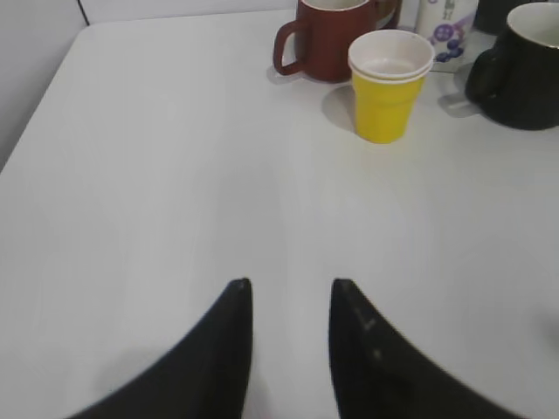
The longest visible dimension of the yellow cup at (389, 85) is 0.101 m.
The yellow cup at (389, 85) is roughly 0.059 m across.
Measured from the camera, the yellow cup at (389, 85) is 0.363 m away.
